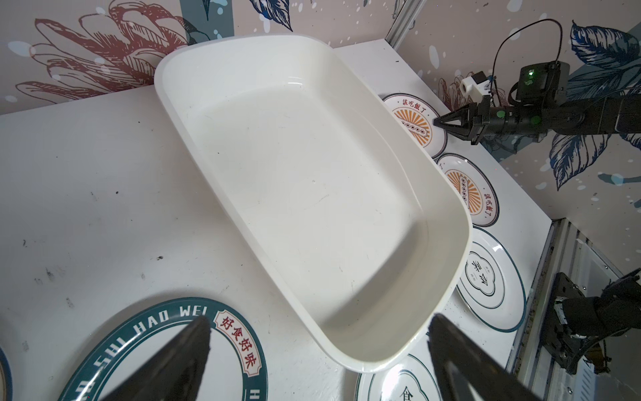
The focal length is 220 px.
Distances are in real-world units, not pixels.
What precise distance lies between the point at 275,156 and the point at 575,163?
2.498 feet

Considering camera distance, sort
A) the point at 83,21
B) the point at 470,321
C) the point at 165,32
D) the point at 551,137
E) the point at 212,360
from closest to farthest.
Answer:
the point at 212,360
the point at 83,21
the point at 165,32
the point at 470,321
the point at 551,137

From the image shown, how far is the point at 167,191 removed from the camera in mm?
314

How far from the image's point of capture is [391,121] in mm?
414

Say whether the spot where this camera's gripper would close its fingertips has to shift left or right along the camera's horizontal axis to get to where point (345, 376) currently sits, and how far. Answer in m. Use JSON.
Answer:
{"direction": "right", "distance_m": 0.035}

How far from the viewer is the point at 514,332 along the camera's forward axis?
0.415 metres

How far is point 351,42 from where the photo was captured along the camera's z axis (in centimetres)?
66.6

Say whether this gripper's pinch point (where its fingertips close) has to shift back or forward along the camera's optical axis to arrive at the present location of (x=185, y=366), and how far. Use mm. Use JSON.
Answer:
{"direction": "back", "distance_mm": 17}

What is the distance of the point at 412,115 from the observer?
0.600m

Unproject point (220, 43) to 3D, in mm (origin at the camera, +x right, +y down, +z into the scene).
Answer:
(-149, -216, 343)

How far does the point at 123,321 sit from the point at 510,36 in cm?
91.1

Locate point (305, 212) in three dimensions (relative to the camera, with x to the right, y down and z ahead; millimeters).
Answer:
(-22, 25, 366)

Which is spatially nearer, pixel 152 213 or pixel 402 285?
pixel 152 213

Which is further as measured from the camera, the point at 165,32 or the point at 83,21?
the point at 165,32

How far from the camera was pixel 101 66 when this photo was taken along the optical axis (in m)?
0.329

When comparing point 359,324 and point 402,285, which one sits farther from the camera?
point 402,285

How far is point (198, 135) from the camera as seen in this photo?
353mm

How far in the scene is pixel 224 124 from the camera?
14.73 inches

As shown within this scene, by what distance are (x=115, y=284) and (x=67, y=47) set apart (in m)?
0.293

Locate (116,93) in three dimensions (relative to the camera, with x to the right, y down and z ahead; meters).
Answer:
(-0.314, -0.148, 0.349)

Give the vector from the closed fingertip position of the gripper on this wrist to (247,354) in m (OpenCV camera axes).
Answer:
(-0.081, 0.119, 0.164)

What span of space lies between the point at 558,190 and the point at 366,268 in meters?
0.663

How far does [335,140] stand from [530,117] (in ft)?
1.307

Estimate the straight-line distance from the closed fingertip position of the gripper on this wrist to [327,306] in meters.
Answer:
0.243

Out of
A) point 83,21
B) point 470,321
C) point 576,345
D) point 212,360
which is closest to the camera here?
point 212,360

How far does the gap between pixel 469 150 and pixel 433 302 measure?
49.3cm

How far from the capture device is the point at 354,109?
45.4 cm
